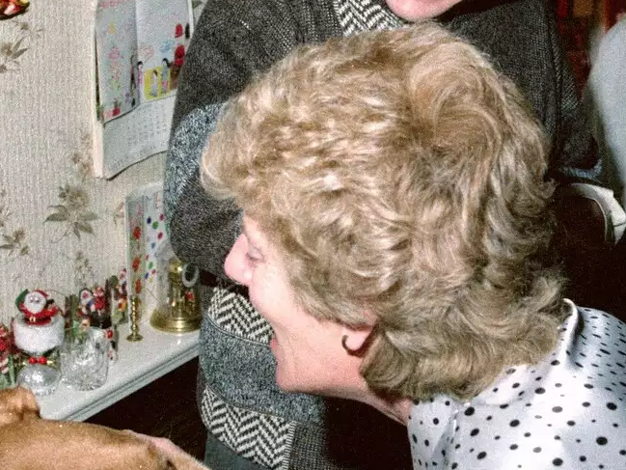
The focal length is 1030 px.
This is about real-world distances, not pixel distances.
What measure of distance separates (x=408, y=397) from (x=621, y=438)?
24 cm

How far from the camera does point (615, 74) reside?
2.66 metres

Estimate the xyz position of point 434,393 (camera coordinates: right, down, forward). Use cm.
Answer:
(13, 17, 117)

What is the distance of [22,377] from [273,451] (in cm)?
69

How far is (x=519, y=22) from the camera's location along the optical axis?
1841mm

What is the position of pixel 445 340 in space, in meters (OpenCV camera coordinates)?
(0.14, 0.11, 1.12)

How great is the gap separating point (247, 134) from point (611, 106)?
1.76 meters

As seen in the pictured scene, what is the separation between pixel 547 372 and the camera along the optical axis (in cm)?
113

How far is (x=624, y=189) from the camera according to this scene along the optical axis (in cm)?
276

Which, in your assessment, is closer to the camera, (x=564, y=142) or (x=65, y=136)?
(x=564, y=142)

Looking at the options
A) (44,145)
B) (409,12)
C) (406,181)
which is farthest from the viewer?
(44,145)

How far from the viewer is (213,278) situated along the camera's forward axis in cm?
194

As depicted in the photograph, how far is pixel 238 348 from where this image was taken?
1.68 meters

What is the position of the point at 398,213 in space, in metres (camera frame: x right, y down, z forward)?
(0.09, -0.02, 1.06)

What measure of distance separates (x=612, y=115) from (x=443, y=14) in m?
1.05

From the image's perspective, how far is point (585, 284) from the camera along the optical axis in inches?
73.0

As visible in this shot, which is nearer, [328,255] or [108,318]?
[328,255]

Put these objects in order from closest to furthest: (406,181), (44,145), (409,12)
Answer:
(406,181), (409,12), (44,145)

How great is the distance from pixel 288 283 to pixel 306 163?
5.8 inches

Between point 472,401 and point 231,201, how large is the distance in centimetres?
41

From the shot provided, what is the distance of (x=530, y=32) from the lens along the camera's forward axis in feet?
6.04

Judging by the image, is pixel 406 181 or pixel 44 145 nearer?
pixel 406 181

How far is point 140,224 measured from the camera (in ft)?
8.13
